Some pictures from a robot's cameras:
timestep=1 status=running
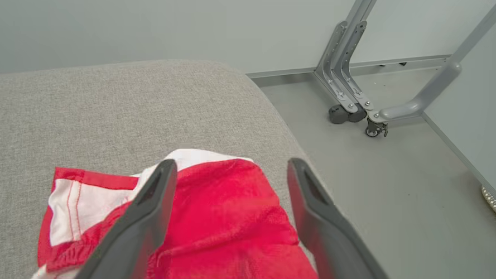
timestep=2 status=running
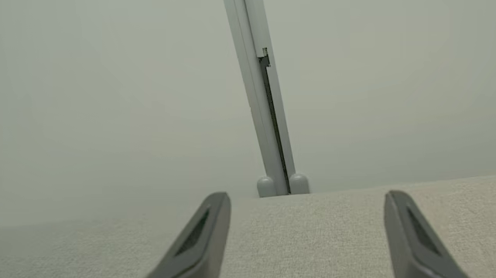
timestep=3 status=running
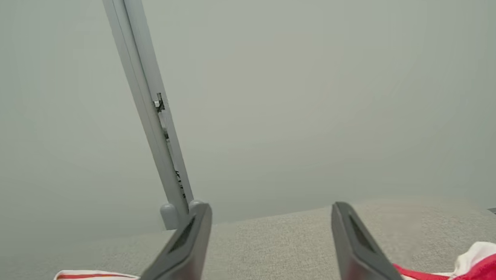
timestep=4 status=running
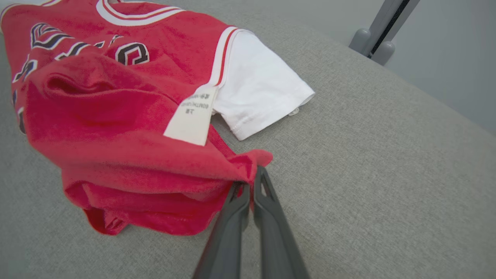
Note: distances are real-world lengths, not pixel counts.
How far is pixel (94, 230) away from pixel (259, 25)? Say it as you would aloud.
thirty centimetres
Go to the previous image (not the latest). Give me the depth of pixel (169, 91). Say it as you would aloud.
sixty-five centimetres
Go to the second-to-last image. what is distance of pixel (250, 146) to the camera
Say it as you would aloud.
sixty-eight centimetres
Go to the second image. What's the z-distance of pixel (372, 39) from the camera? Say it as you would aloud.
sixty-six centimetres
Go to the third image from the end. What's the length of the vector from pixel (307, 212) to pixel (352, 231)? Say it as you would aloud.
seven centimetres
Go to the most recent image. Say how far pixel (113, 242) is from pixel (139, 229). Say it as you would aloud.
two centimetres
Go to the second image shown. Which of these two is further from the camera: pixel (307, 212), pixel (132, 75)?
pixel (132, 75)
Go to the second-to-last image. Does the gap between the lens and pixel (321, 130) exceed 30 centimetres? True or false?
true
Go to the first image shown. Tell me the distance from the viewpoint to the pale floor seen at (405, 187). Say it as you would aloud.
seventy-five centimetres
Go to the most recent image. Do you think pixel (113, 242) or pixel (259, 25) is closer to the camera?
pixel (113, 242)
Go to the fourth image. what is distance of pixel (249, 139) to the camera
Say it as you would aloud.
eighteen centimetres
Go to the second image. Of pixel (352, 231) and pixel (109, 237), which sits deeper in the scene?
pixel (109, 237)
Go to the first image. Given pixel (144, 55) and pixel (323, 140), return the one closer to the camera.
pixel (144, 55)
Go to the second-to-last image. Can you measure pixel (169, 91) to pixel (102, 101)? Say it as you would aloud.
fourteen centimetres
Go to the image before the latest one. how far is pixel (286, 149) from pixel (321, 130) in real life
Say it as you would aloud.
nine centimetres
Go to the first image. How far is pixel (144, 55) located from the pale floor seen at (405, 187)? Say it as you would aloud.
seventy-four centimetres
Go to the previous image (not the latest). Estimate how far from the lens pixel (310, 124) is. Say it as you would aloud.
sixty-seven centimetres
